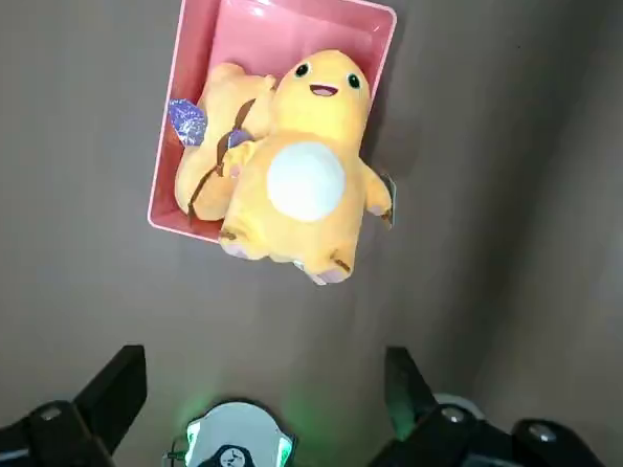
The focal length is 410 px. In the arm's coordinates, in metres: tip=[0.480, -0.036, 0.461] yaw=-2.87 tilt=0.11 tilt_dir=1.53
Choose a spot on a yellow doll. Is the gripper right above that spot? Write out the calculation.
Yellow doll: pixel (305, 190)
Going straight down, the gripper lands at: (294, 215)
Gap right in the image ≈ 0.011 m
Gap up in the image ≈ 0.023 m
Image right, in the arm's axes = (cos(yaw), sin(yaw)) = (cos(-2.87), sin(-2.87)) = (-0.963, -0.268)
Image up, in the arm's axes = (-sin(yaw), cos(yaw)) = (0.268, -0.963)
Move = gap right × image right + gap up × image up = 0.011 × (-0.963, -0.268) + 0.023 × (0.268, -0.963) = (-0.004, -0.025) m
Goal = tip + move = (0.480, -0.036) + (-0.004, -0.025) = (0.476, -0.061) m
Distance to move = √((-0.004)² + (-0.025)²) = 0.025 m
Lined up (within 0.02 m)? 0.025 ≥ 0.02, so no
